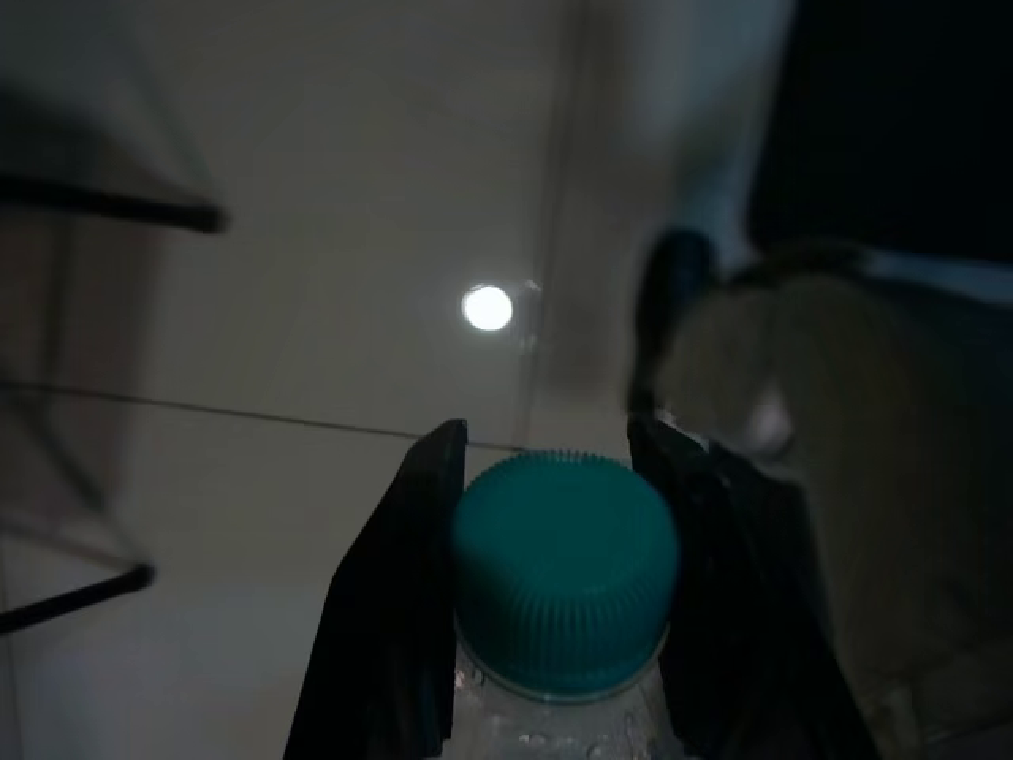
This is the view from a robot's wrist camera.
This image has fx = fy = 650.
Operator: Is the width of the ribbed teal cap at (564, 539) above 5 cm? True or false?
Robot: False.
Operator: Tell me how far into the scene the ribbed teal cap at (564, 539) sits, measured from the camera. [centimetres] Roughly is fine.
Robot: 7
